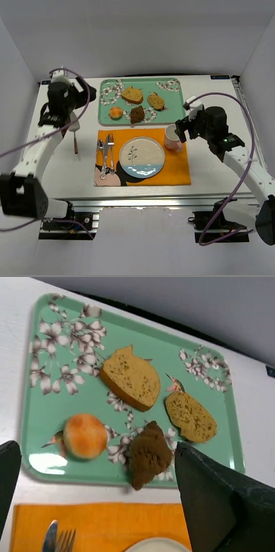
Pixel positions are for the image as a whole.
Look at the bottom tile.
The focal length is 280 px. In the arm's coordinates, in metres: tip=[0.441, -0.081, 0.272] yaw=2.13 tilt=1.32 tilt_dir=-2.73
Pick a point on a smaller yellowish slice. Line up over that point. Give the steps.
Smaller yellowish slice: pixel (191, 416)
Spot straight below the gripper: (7, 496)
Error right in the picture ≈ 0.296 m
Error up in the picture ≈ 0.156 m
Picture right, in the arm's axes = (cos(yaw), sin(yaw)) = (cos(2.13), sin(2.13)) = (-0.531, 0.848)
Picture up, in the arm's axes = (-sin(yaw), cos(yaw)) = (-0.848, -0.531)
Move = error right × picture right + error up × picture up = 0.296 × (-0.531, 0.848) + 0.156 × (-0.848, -0.531) = (-0.289, 0.168) m
New position = tip + move = (0.441, -0.081) + (-0.289, 0.168) = (0.152, 0.087) m
Length of the move = √((-0.289)² + 0.168²) = 0.334 m
Lined up already (within 0.02 m)? 0.334 ≥ 0.02, so no
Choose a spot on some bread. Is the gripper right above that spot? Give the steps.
Bread: pixel (85, 436)
Spot straight below the gripper: (7, 496)
Error right in the picture ≈ 0.086 m
Error up in the picture ≈ 0.082 m
Picture right, in the arm's axes = (cos(yaw), sin(yaw)) = (cos(2.13), sin(2.13)) = (-0.531, 0.848)
Picture up, in the arm's axes = (-sin(yaw), cos(yaw)) = (-0.848, -0.531)
Move = error right × picture right + error up × picture up = 0.086 × (-0.531, 0.848) + 0.082 × (-0.848, -0.531) = (-0.115, 0.029) m
New position = tip + move = (0.441, -0.081) + (-0.115, 0.029) = (0.326, -0.052) m
Length of the move = √((-0.115)² + 0.029²) = 0.119 m
Lined up (within 0.02 m)? 0.119 ≥ 0.02, so no
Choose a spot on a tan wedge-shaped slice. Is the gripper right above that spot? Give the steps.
Tan wedge-shaped slice: pixel (131, 376)
Spot straight below the gripper: (7, 496)
Error right in the picture ≈ 0.167 m
Error up in the picture ≈ 0.202 m
Picture right, in the arm's axes = (cos(yaw), sin(yaw)) = (cos(2.13), sin(2.13)) = (-0.531, 0.848)
Picture up, in the arm's axes = (-sin(yaw), cos(yaw)) = (-0.848, -0.531)
Move = error right × picture right + error up × picture up = 0.167 × (-0.531, 0.848) + 0.202 × (-0.848, -0.531) = (-0.260, 0.034) m
New position = tip + move = (0.441, -0.081) + (-0.260, 0.034) = (0.181, -0.047) m
Length of the move = √((-0.260)² + 0.034²) = 0.262 m
Lined up (within 0.02 m)? 0.262 ≥ 0.02, so no
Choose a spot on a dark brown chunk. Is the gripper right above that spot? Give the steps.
Dark brown chunk: pixel (148, 454)
Spot straight below the gripper: (7, 496)
Error right in the picture ≈ 0.185 m
Error up in the picture ≈ 0.067 m
Picture right, in the arm's axes = (cos(yaw), sin(yaw)) = (cos(2.13), sin(2.13)) = (-0.531, 0.848)
Picture up, in the arm's axes = (-sin(yaw), cos(yaw)) = (-0.848, -0.531)
Move = error right × picture right + error up × picture up = 0.185 × (-0.531, 0.848) + 0.067 × (-0.848, -0.531) = (-0.155, 0.121) m
New position = tip + move = (0.441, -0.081) + (-0.155, 0.121) = (0.286, 0.040) m
Length of the move = √((-0.155)² + 0.121²) = 0.197 m
Lined up (within 0.02 m)? 0.197 ≥ 0.02, so no
